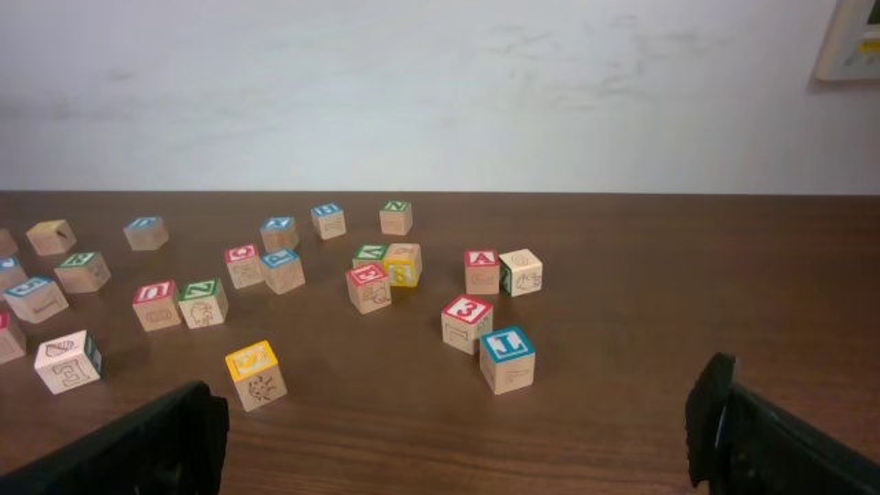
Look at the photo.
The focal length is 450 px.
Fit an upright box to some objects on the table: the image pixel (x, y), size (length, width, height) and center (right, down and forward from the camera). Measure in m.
1. wooden alphabet block: [506, 356], [0.031, 0.028, 0.033], [0.046, 0.082, 0.317] m

